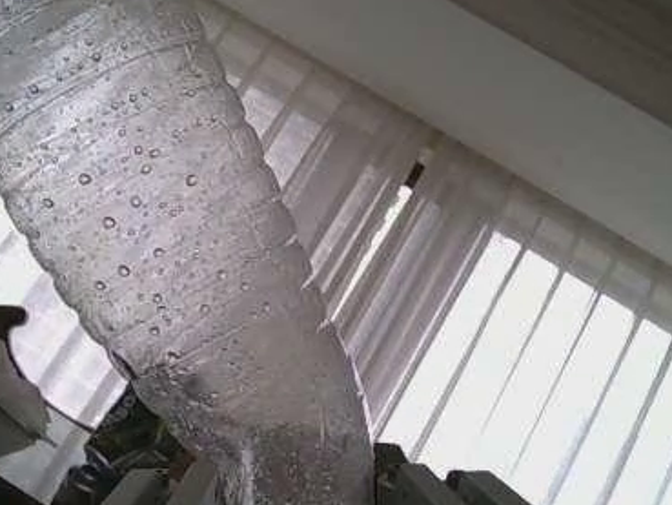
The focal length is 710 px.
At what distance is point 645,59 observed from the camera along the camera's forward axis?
205.8cm

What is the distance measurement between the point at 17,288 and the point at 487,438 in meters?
1.816

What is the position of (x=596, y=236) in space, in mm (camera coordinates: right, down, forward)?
(1028, -61, 2947)

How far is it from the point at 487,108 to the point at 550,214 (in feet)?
2.316

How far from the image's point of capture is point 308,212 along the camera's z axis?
2.744 metres

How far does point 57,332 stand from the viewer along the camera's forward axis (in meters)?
2.479

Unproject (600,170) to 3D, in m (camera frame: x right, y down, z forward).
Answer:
(0.843, -0.260, 2.395)

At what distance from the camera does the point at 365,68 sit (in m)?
2.629

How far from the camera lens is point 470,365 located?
2.731 meters

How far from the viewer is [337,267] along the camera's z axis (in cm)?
273.4

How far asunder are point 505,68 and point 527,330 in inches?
42.30

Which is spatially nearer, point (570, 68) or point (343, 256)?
point (570, 68)

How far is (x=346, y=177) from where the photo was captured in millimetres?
2828

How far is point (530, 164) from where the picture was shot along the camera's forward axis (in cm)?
261.2

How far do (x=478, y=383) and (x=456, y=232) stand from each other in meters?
0.594

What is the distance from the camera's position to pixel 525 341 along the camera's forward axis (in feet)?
9.145

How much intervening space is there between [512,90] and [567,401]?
120.7cm

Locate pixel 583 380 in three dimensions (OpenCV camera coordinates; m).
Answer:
(0.935, 0.487, 2.775)

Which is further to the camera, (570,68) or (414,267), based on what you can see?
(414,267)

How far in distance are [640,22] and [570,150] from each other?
44.4 cm

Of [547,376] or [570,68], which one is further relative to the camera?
[547,376]
